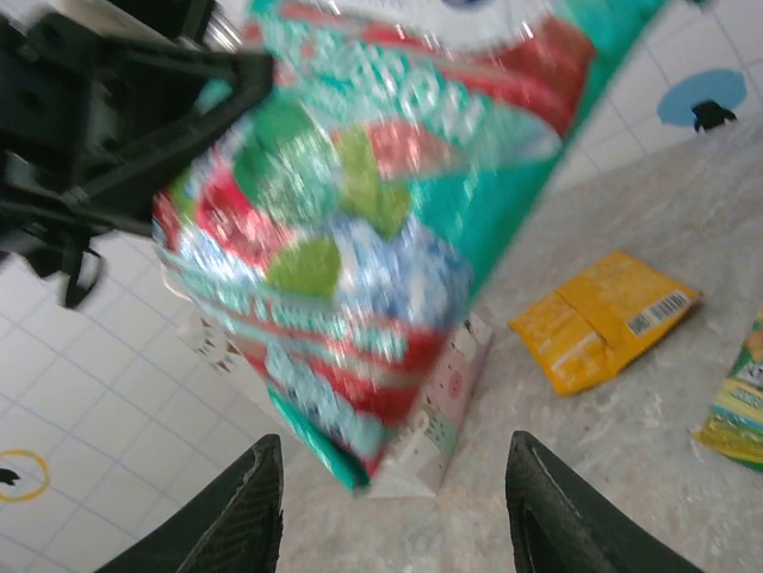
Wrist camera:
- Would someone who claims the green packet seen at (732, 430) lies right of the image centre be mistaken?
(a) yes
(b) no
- (b)
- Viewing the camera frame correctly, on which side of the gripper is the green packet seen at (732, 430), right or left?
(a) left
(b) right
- (b)
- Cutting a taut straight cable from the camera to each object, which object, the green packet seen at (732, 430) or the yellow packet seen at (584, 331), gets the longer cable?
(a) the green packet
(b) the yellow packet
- (b)
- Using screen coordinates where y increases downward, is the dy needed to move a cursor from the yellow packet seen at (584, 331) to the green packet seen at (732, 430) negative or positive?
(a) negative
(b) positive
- (b)
